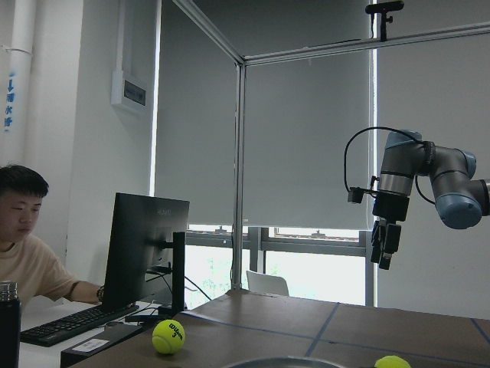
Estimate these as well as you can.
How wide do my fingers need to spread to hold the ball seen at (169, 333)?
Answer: The ball seen at (169, 333) has a width of 6.7 centimetres.
